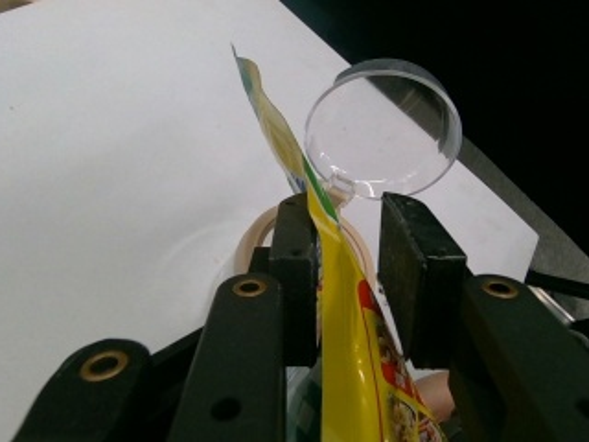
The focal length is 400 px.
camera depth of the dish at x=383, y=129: 21.1 centimetres
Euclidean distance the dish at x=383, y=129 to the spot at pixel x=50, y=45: 28.4 centimetres
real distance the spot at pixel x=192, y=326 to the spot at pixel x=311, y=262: 21.6 centimetres
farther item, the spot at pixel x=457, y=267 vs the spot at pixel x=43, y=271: the spot at pixel x=43, y=271
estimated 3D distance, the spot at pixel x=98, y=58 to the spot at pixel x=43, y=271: 18.6 centimetres
